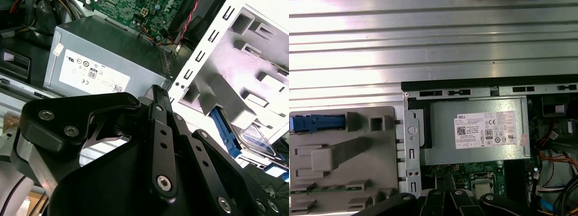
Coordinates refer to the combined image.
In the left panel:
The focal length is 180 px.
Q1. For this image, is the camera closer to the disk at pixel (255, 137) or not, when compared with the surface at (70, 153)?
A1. No.

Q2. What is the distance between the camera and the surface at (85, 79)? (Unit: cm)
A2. Approx. 21.4 cm.

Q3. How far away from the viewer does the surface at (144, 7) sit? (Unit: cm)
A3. Approx. 29.2 cm.

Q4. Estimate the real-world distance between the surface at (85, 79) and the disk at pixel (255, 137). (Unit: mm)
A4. Approx. 305 mm.

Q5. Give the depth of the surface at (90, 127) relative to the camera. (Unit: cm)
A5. Approx. 9.6 cm.

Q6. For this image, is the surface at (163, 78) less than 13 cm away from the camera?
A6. No.

